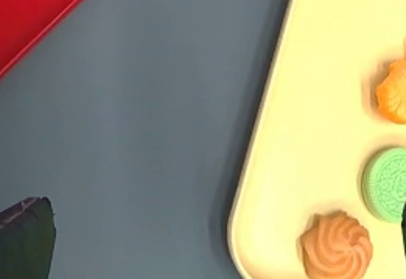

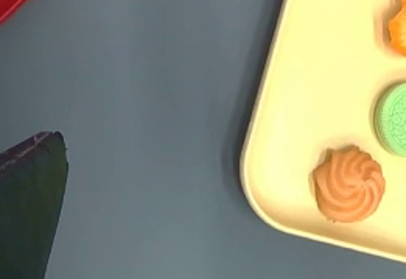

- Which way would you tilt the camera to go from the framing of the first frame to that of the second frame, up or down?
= down
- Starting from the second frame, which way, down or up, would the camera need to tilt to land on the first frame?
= up
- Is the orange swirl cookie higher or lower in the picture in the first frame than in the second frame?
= lower
